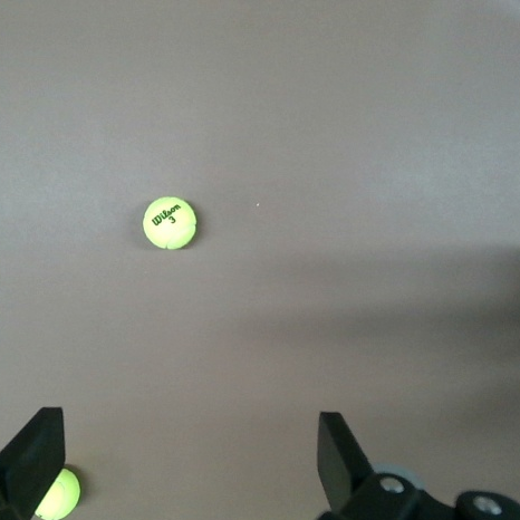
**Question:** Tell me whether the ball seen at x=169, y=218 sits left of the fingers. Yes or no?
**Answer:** yes

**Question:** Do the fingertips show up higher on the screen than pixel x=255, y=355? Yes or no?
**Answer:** no

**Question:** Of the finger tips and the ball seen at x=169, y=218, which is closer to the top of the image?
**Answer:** the ball seen at x=169, y=218

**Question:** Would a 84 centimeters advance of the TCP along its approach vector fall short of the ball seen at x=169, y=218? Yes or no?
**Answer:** no

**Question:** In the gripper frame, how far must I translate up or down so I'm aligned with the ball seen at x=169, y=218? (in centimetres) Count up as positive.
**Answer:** 10

